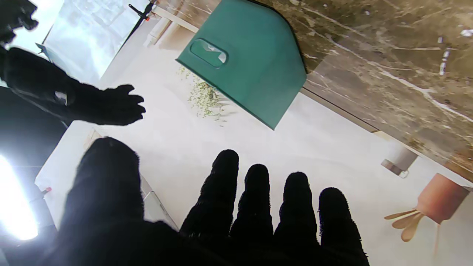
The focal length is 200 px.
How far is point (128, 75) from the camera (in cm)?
103.1
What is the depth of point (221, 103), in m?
0.75
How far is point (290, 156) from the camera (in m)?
0.62
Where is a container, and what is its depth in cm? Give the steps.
Pixel: (247, 62)
Opposite edges: (224, 95), (281, 15)
Size in pixels = √((281 - 224)² + (95 - 15)²) = 98 px
Actual size ≈ 14.5 cm
Depth = focal length · actual size / size in pixels = 200 · 14.5 / 98 = 29.6 cm
